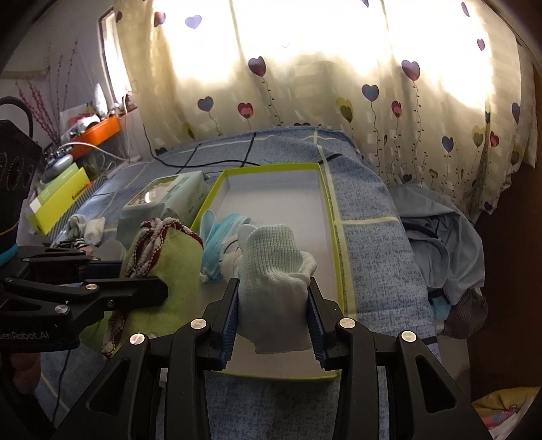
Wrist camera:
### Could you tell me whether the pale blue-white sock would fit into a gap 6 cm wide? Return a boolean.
True

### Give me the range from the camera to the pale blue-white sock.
10.7 cm.

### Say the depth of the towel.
11.7 cm.

